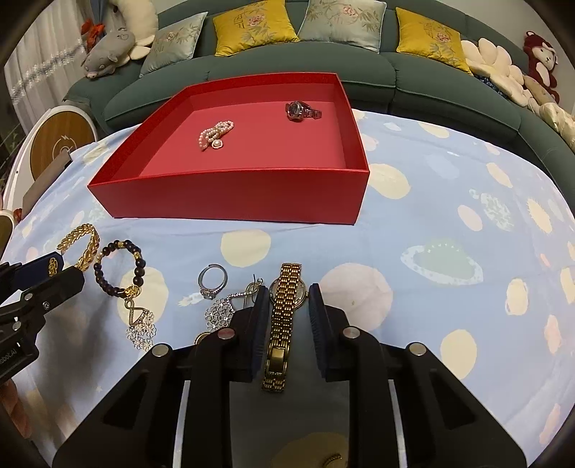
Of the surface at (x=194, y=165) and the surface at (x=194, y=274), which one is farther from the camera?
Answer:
the surface at (x=194, y=165)
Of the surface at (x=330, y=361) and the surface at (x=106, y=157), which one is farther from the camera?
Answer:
the surface at (x=106, y=157)
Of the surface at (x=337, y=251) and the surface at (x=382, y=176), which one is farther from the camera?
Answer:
the surface at (x=382, y=176)
